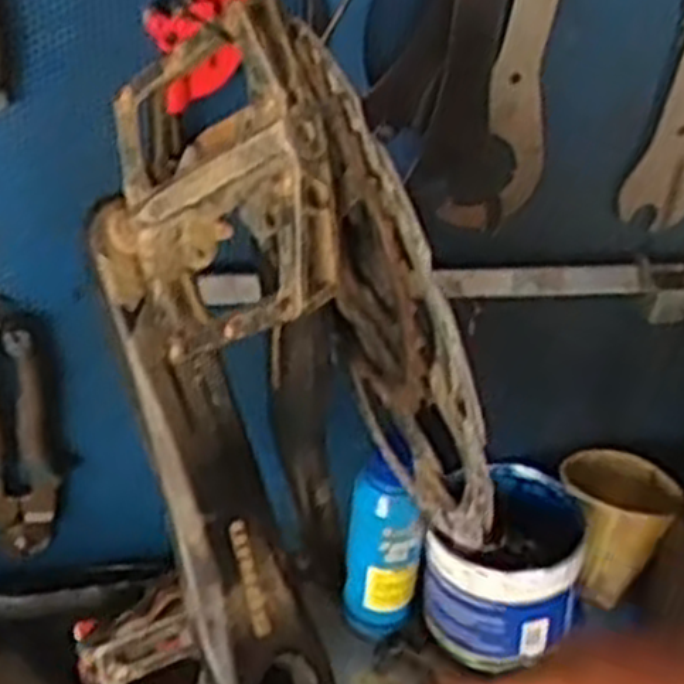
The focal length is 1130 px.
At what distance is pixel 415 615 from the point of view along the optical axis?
2.500 feet

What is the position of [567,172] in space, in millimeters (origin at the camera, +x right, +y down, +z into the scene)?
(134, -102, 675)

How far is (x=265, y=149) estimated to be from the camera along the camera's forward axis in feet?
1.060

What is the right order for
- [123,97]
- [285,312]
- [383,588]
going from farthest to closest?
[383,588], [123,97], [285,312]

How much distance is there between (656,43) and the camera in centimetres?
64.3

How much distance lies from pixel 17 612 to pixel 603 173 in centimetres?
47.1

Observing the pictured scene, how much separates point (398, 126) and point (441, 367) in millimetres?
305

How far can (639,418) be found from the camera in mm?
788

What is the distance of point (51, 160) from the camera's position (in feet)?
1.945

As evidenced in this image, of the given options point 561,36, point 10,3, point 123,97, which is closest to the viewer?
point 123,97

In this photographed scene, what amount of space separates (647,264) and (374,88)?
215 millimetres

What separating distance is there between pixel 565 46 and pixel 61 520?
43.5cm

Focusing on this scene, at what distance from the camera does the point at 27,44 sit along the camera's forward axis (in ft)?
1.818

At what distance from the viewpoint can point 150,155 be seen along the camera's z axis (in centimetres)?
38.4

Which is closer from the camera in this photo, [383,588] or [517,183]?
[517,183]

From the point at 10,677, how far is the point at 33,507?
12.2cm

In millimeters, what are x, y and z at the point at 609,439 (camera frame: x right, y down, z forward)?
(185, 67, 801)

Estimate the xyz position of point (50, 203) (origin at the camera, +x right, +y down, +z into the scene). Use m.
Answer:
(-0.161, -0.077, 0.611)

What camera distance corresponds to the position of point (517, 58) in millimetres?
623

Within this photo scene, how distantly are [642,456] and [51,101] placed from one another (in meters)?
0.467

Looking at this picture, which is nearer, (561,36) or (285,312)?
(285,312)

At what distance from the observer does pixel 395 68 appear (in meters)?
0.600

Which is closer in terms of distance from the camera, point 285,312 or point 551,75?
point 285,312
